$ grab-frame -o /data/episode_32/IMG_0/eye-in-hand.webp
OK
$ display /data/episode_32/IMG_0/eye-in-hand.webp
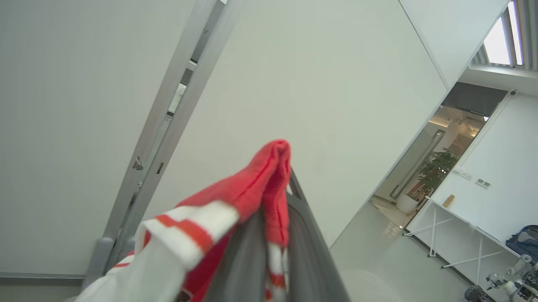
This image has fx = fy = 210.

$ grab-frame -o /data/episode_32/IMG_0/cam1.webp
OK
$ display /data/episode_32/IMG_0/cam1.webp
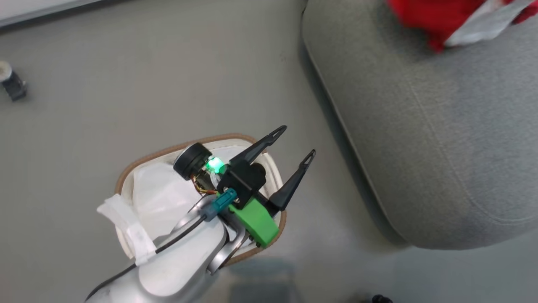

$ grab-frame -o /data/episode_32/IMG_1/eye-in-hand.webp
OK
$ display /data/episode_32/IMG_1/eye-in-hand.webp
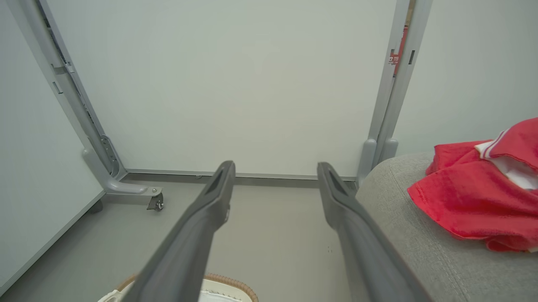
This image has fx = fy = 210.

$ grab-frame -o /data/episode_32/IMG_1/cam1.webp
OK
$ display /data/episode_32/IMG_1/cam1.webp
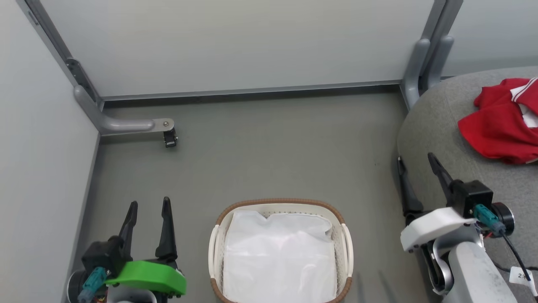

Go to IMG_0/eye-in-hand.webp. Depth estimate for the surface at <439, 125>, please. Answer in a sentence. The range from the camera to the surface at <439, 125> is 354.6 cm.
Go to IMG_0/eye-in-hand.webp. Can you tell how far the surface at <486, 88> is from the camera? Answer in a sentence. The surface at <486, 88> appears at a camera distance of 289.2 cm.
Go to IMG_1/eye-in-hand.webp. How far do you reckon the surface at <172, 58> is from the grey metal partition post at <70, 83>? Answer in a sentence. Taking depth into account, the surface at <172, 58> and the grey metal partition post at <70, 83> are 36.5 cm apart.
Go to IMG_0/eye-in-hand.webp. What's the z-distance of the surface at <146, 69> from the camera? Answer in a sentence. The surface at <146, 69> lies at roughly 45.0 cm from the camera.
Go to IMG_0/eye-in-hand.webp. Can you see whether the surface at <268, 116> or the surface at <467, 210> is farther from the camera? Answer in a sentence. Measured from the camera, the farther of the surface at <268, 116> and the surface at <467, 210> is the surface at <467, 210>.
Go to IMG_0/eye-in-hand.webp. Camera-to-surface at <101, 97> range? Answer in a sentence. The camera is separated from the surface at <101, 97> by 43.7 cm.
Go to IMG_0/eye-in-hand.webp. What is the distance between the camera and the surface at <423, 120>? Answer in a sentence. The distance between the lens and the surface at <423, 120> is 95.7 cm.
